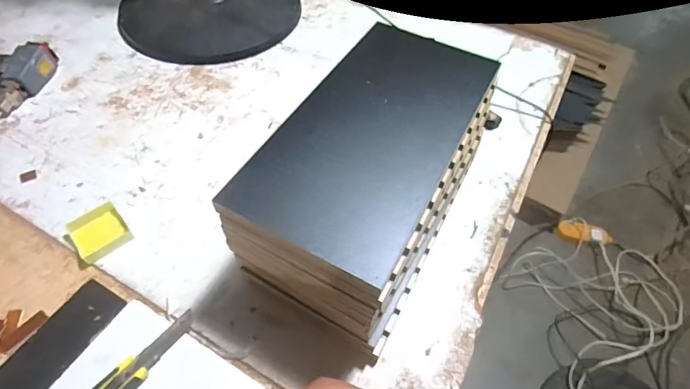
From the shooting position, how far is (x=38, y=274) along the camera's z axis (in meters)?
0.53

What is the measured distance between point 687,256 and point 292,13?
153.2 cm

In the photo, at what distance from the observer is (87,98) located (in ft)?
2.33

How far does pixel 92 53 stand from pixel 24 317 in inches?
20.62

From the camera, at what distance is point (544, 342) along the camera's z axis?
1300 millimetres

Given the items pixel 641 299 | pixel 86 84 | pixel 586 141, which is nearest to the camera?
pixel 86 84

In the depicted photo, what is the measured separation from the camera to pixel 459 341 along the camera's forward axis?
0.49m

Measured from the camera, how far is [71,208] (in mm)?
582

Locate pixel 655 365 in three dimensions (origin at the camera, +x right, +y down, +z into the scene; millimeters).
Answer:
(937, 513, 1231)

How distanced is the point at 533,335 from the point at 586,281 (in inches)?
10.45

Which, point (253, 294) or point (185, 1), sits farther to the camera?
point (185, 1)

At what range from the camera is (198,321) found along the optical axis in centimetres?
49.7

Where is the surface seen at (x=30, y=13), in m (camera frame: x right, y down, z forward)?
(-0.661, -0.381, 0.859)

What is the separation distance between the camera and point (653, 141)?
1782 millimetres

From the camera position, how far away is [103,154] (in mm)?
641

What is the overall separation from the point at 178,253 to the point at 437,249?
0.35 metres

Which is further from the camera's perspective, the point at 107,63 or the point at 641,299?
the point at 641,299

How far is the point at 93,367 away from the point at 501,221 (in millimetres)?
550

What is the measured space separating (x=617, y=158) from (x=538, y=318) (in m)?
0.88

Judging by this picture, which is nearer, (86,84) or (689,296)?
(86,84)

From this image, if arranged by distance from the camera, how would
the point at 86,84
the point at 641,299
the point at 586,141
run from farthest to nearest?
the point at 586,141
the point at 641,299
the point at 86,84

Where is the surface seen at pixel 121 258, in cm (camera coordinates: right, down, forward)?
(-29.7, 8.4, 54.1)

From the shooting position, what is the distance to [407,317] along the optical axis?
508 mm
